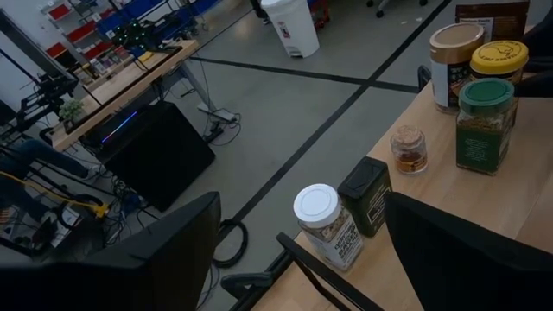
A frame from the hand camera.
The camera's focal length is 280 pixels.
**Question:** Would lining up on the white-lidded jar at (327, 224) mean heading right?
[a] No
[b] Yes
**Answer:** [b]

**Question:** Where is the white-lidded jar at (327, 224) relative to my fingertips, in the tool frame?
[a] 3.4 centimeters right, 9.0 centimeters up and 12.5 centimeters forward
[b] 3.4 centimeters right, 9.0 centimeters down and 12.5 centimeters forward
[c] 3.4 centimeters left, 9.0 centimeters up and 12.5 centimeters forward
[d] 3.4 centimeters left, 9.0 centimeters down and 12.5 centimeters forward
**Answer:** [b]

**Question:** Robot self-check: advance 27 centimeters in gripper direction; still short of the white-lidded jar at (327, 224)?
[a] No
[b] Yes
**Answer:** [a]

